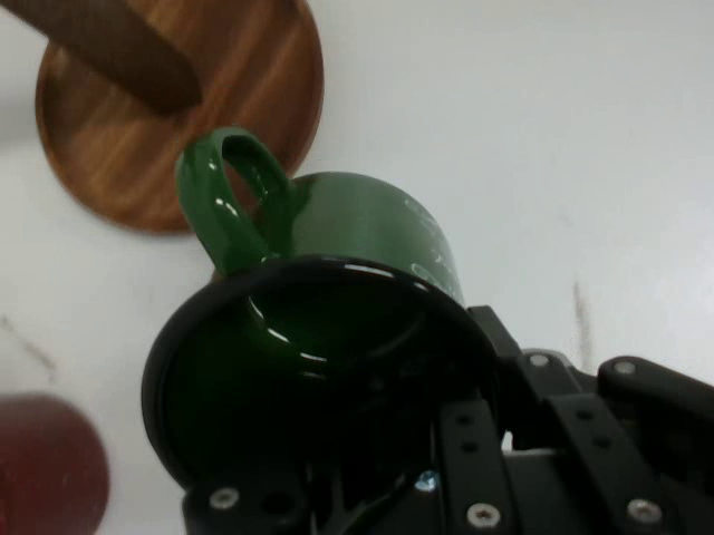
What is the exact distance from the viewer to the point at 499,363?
0.159 m

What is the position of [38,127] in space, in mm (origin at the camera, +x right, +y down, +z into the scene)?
(-161, -70, 344)

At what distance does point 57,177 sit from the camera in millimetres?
338

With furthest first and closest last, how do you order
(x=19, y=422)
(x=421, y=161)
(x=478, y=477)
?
(x=421, y=161) → (x=19, y=422) → (x=478, y=477)

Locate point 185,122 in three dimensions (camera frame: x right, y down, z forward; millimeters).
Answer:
(-83, -70, 327)

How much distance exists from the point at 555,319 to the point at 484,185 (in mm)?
69

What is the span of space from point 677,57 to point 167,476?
30.2cm

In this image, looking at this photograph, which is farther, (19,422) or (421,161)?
(421,161)

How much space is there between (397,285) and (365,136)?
0.614 feet

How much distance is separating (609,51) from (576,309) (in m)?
0.120

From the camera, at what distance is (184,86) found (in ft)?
1.020

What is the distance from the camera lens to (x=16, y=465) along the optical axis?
10.17 inches

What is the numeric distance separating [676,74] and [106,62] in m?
0.246

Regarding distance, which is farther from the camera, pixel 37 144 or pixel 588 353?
pixel 37 144

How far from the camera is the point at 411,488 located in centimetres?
10.8

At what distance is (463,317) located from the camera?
156 mm

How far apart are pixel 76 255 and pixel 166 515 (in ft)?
0.432

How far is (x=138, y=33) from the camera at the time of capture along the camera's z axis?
27.3cm

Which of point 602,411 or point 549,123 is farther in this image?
point 549,123

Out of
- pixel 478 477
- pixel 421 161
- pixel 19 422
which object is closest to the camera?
pixel 478 477

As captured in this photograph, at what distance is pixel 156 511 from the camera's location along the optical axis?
1.027 ft

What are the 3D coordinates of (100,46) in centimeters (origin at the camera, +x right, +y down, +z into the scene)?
(-9.7, -8.4, 25.8)

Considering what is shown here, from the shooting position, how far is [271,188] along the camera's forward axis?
0.201 meters
